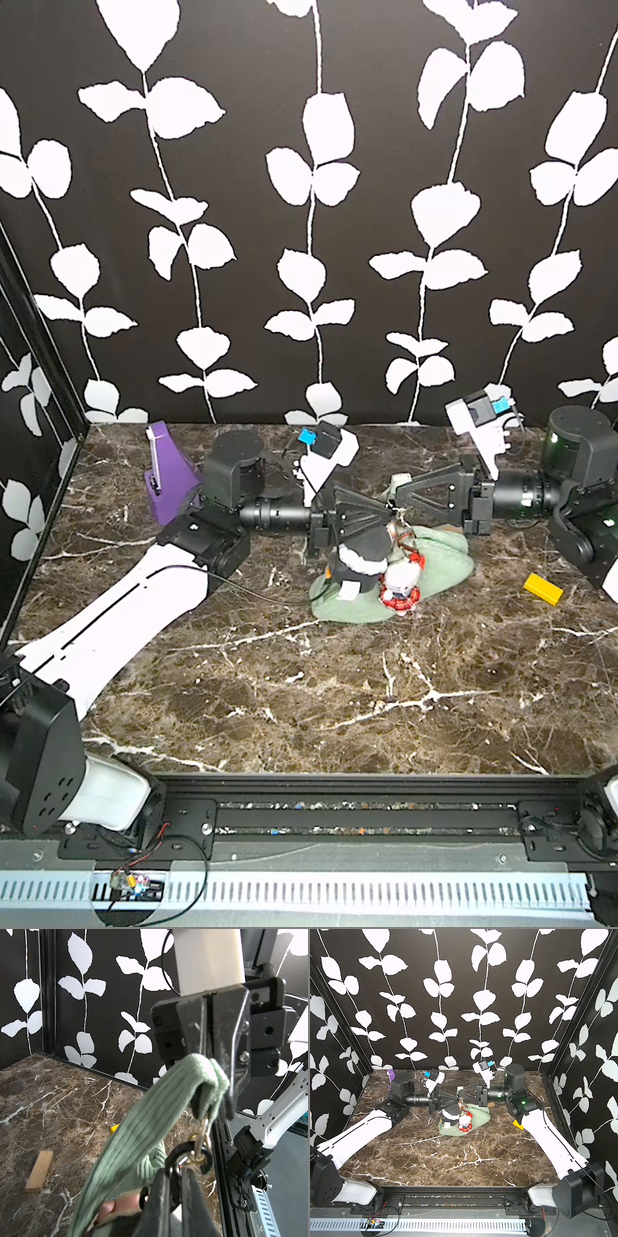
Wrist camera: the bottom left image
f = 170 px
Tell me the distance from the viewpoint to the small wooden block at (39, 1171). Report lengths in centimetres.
Around 38.6 cm.
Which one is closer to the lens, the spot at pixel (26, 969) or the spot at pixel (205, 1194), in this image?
The spot at pixel (205, 1194).
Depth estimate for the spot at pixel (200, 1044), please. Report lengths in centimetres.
Around 8.7 cm.
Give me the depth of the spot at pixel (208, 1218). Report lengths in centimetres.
Around 6.0 cm.
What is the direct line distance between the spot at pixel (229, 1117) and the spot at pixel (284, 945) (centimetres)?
Around 66.2 cm.
